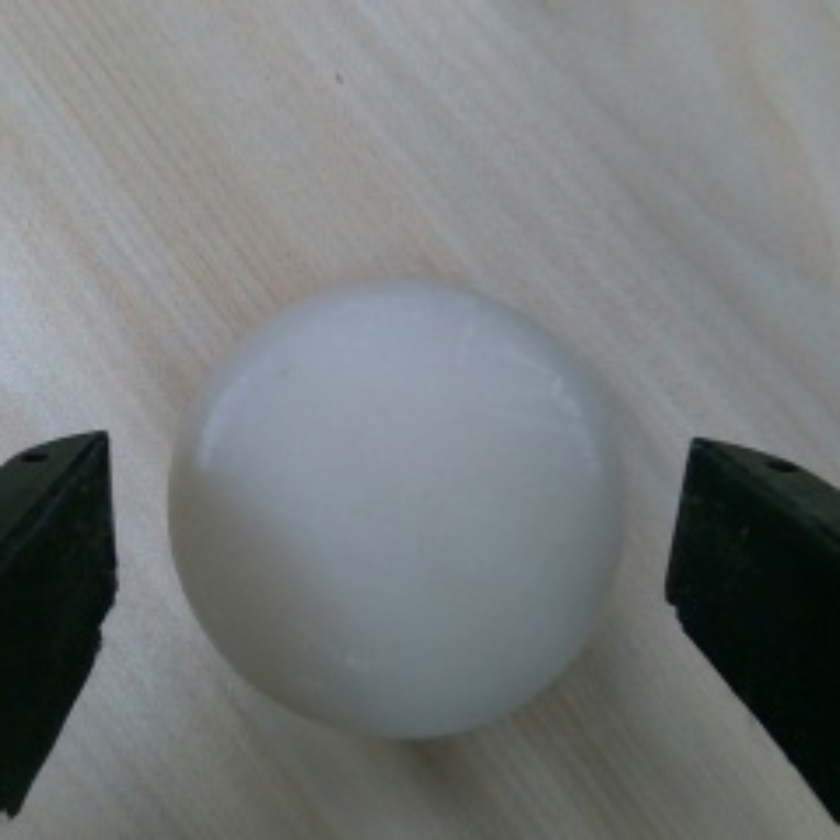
The breadth of the white ball is about 63 millimeters.
